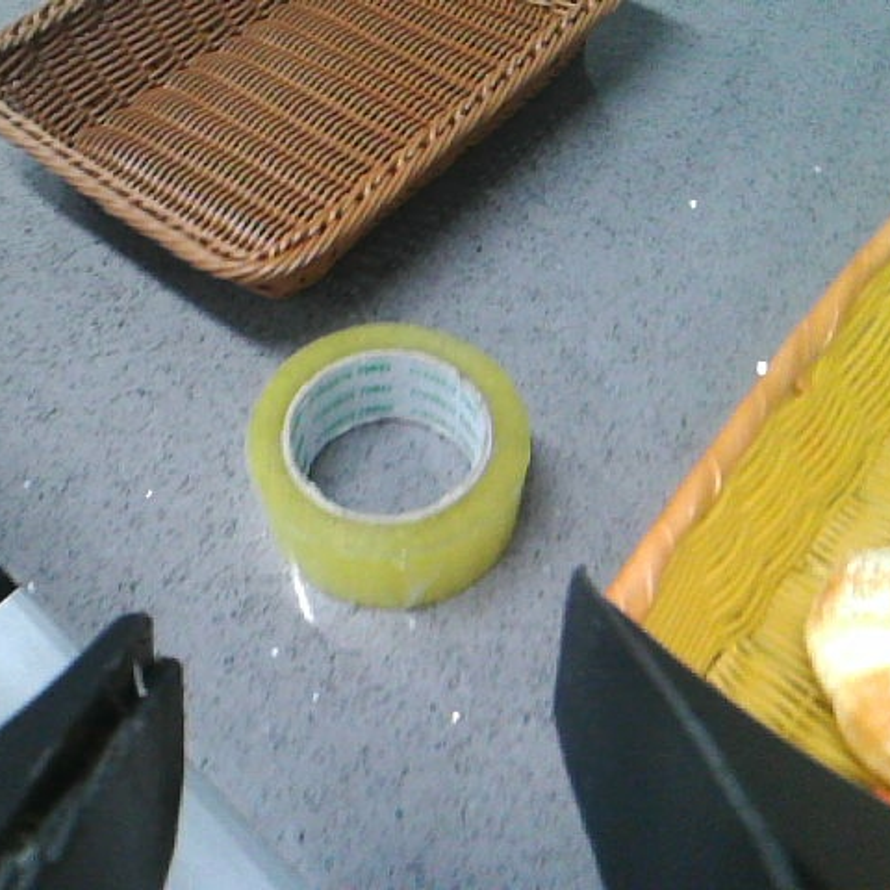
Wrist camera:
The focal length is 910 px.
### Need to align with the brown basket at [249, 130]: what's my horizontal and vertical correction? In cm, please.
left: 6.0 centimeters, then up: 4.5 centimeters

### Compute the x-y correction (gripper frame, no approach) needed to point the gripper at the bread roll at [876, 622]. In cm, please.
right: 16.2 centimeters, then down: 8.8 centimeters

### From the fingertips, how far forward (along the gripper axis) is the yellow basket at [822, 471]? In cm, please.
approximately 23.0 centimeters

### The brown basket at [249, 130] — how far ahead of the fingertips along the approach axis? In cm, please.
approximately 44.1 centimeters

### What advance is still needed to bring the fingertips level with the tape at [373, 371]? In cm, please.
approximately 26.9 centimeters

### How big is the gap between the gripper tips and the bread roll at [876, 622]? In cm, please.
approximately 23.8 centimeters

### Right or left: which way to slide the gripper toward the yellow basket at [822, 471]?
right

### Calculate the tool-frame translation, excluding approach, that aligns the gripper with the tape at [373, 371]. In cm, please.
right: 0.7 centimeters, then down: 4.3 centimeters

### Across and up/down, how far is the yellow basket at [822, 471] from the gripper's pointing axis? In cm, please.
right: 18.0 centimeters, then down: 7.1 centimeters

